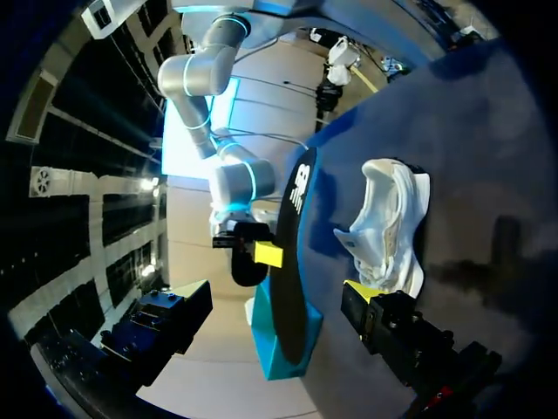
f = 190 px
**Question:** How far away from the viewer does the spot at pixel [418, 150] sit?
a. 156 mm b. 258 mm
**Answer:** b

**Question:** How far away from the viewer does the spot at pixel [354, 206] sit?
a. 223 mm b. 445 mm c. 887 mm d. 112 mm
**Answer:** b

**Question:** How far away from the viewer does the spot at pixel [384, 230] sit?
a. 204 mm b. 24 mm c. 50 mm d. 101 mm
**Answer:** a

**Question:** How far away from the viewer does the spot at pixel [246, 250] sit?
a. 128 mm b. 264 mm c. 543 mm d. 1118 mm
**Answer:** b

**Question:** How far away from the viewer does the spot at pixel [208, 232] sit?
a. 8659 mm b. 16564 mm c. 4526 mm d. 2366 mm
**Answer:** d

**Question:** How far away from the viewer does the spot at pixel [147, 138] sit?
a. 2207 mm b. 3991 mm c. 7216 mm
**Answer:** b

